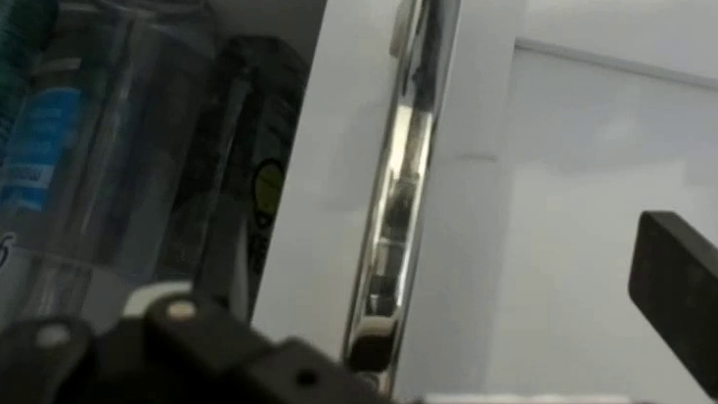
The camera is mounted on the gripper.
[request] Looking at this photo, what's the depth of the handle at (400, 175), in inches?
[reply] around 6.9 inches
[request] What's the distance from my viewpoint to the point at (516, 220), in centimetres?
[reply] around 20.4 centimetres
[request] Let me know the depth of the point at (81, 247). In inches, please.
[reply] around 10.9 inches
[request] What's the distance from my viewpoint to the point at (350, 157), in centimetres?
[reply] around 19.6 centimetres
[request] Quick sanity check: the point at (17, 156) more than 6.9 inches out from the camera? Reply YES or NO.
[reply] YES
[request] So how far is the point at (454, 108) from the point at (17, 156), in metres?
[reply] around 0.173 metres
